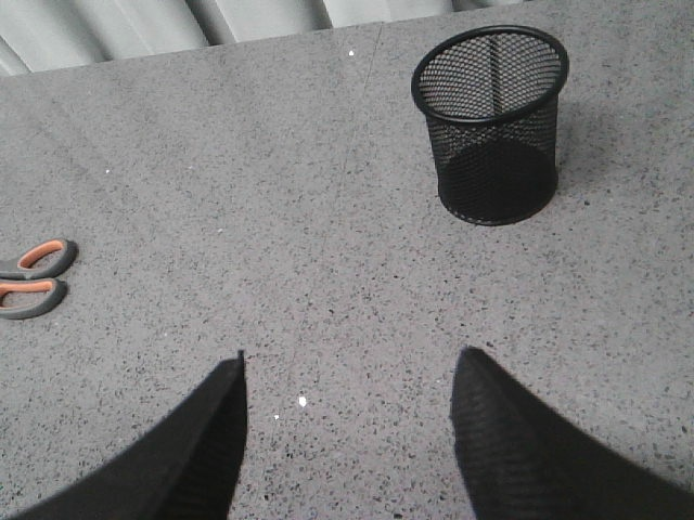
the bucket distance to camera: 29 cm
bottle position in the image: bottle not visible
